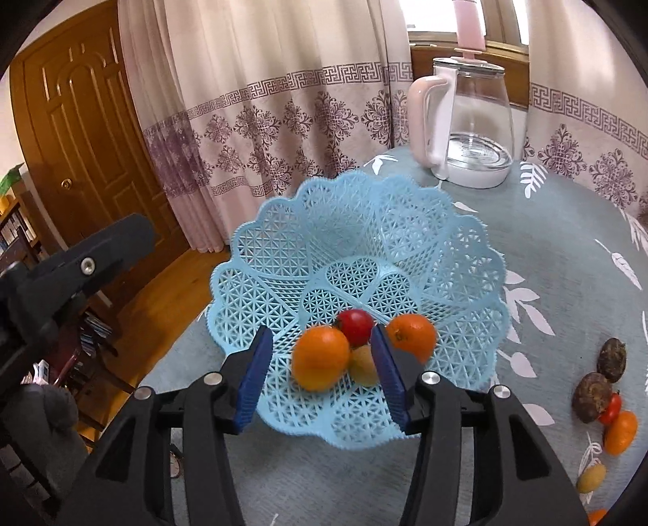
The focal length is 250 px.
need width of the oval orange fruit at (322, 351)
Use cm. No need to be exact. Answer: Approximately 4 centimeters
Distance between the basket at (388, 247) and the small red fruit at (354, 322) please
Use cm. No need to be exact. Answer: Approximately 10 centimeters
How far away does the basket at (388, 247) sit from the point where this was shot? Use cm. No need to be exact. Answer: Approximately 24 centimeters
